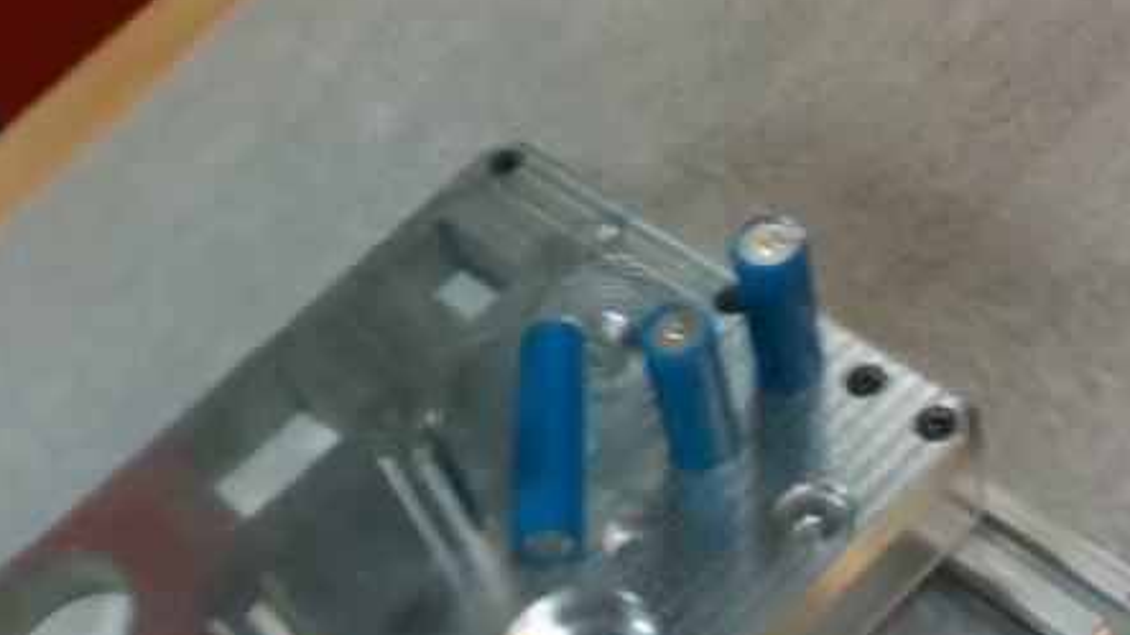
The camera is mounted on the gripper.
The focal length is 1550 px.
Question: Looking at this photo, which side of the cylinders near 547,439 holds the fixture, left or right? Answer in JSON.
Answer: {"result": "left"}

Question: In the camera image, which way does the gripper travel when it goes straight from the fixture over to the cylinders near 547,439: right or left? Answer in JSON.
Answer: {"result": "right"}

